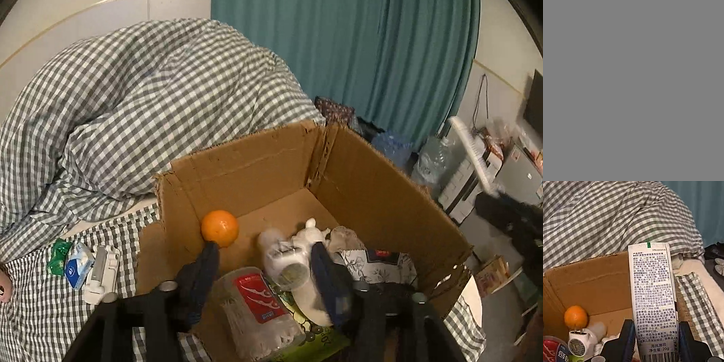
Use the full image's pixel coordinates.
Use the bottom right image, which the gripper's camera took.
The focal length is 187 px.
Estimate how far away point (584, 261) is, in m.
0.331
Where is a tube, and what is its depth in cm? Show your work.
Location: (655, 305)
Edges: (634, 325), (679, 320)
Span in pixels = sqrt((679 - 634)^2 + (325 - 320)^2) = 45 px
Physical span ≈ 2.8 cm
Distance from the camera = focal length * physical span / span in pixels = 187 * 2.8 / 45 = 11.6 cm
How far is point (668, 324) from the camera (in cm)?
11.2
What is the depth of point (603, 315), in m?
0.412
